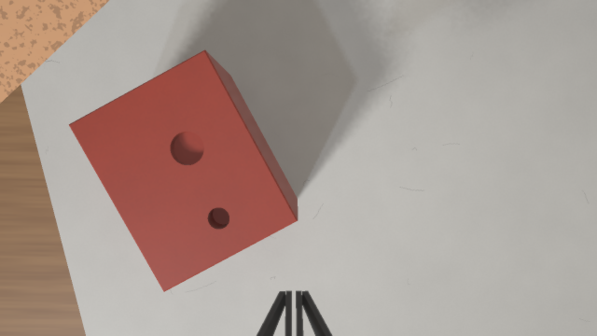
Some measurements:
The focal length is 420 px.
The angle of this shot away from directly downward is 4 deg.
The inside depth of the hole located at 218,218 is 9mm.
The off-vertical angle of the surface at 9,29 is 79 deg.
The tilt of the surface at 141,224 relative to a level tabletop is 0 deg.
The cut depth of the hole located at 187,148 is 4mm.
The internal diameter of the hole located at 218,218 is 8mm.
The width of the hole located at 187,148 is 12mm.
